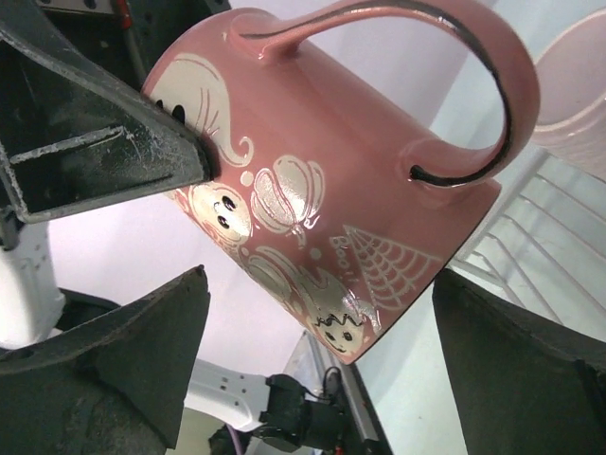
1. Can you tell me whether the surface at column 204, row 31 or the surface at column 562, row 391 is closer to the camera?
The surface at column 562, row 391.
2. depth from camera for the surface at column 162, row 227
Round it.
The camera is 80 cm from the surface at column 162, row 227.
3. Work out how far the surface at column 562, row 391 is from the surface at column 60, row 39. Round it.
About 18 cm apart.
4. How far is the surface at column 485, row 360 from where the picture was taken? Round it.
Its depth is about 10 cm.
